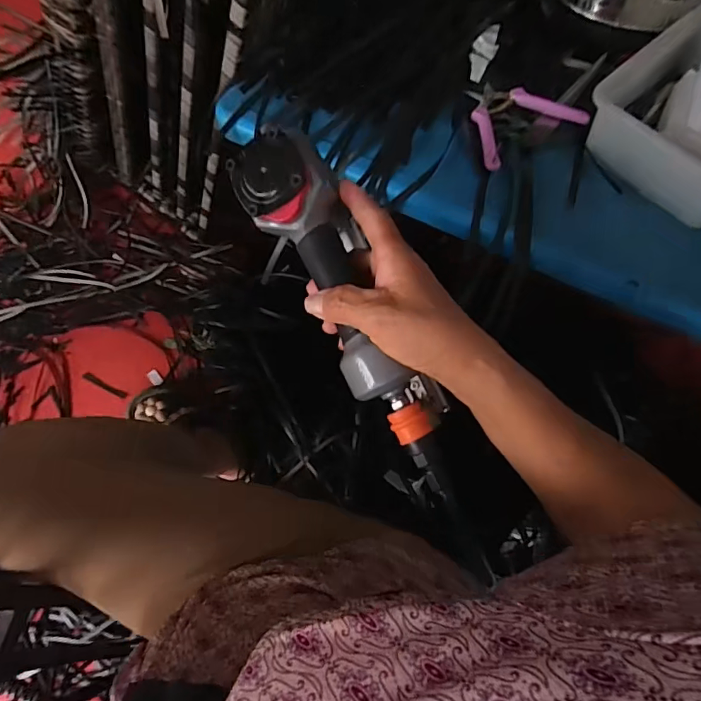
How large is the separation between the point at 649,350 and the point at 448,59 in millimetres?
791

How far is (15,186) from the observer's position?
1.08m

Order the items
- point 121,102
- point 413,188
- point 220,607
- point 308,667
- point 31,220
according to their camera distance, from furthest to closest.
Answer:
point 31,220
point 121,102
point 413,188
point 220,607
point 308,667

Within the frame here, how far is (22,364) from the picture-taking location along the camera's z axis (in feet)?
3.10

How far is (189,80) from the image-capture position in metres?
0.66

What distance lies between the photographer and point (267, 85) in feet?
1.87

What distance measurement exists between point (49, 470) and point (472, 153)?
550mm

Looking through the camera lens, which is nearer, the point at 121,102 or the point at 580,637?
the point at 580,637

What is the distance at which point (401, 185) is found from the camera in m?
0.54

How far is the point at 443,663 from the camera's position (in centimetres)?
20.3

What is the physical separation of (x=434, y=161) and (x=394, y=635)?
0.49 metres

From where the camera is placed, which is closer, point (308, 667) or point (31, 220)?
point (308, 667)

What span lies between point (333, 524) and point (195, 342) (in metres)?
0.58

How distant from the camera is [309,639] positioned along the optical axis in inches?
9.40

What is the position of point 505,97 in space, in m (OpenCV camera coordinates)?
(0.196, -0.319, 0.591)

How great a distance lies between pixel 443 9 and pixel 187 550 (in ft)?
2.39

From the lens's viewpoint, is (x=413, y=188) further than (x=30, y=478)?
Yes

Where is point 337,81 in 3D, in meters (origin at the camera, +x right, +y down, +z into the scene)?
(-0.016, -0.333, 0.580)

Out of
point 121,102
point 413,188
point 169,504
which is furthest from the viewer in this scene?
point 121,102

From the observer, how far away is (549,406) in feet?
1.00

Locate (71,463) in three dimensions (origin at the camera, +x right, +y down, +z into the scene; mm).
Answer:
(-253, 102, 424)

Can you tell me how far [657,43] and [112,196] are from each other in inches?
42.52

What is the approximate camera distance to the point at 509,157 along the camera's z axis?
22.00 inches
